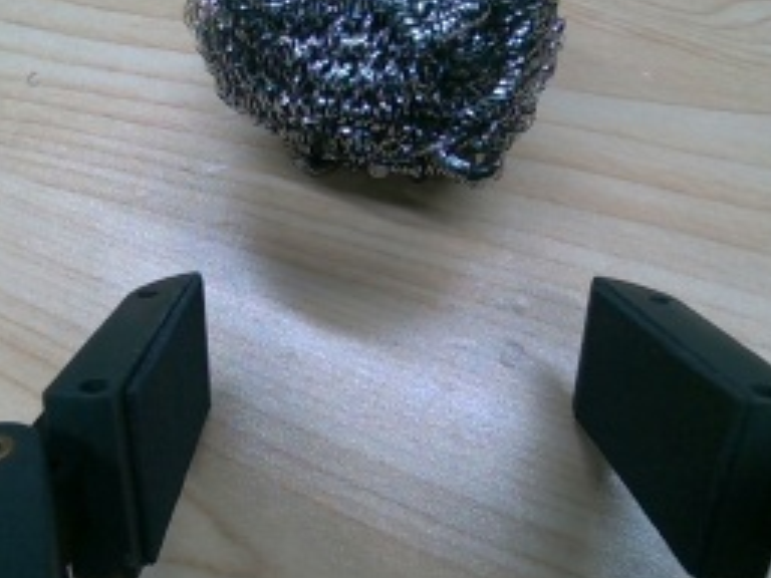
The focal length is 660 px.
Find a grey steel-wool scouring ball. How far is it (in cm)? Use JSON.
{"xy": [380, 40], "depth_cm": 7.5}
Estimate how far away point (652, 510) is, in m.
0.077
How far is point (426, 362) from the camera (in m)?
0.111
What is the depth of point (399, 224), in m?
0.124
